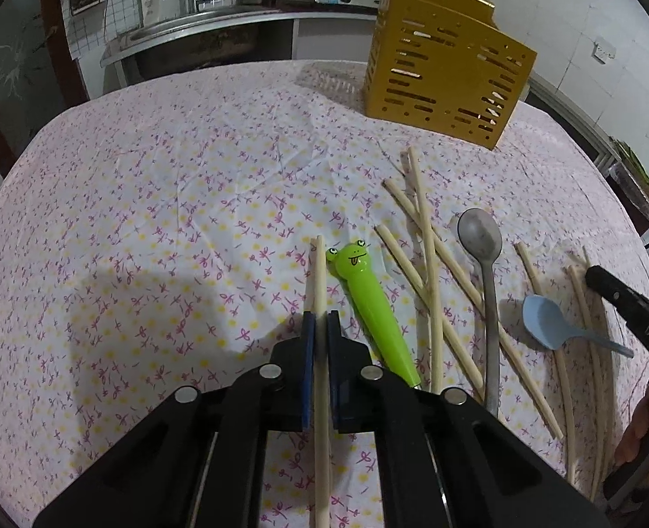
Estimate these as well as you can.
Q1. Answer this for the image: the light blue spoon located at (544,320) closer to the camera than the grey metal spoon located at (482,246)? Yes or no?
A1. yes

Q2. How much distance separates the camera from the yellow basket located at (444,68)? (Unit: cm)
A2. 17.7

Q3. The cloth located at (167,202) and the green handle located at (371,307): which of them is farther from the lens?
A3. cloth

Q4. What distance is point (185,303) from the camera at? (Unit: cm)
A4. 12.5

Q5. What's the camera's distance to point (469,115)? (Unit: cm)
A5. 21.4

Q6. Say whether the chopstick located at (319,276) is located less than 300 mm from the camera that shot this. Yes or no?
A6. yes

